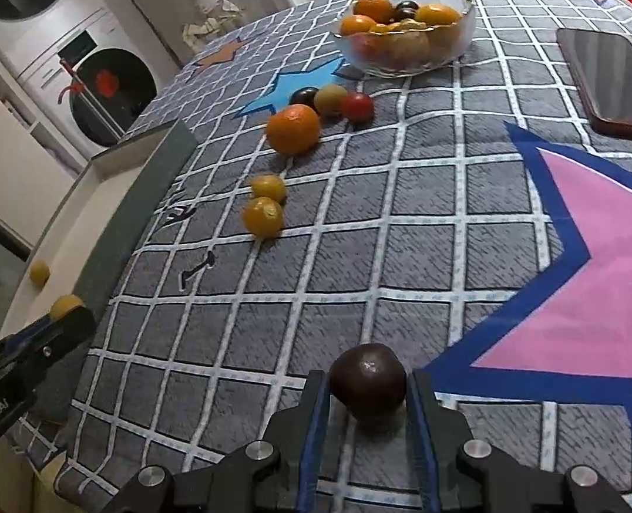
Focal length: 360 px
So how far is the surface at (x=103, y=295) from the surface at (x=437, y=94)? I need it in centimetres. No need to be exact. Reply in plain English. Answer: Around 29 cm.
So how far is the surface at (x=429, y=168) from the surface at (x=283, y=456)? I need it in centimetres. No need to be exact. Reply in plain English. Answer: Around 17 cm.
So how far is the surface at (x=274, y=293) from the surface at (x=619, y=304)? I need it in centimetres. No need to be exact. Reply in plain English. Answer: Around 17 cm.
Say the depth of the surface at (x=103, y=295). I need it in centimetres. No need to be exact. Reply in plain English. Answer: 25 cm, roughly.
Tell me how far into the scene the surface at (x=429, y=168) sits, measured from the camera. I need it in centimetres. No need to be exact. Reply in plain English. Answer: Maybe 19 cm.
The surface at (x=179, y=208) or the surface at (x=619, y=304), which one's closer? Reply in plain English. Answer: The surface at (x=619, y=304) is closer to the camera.
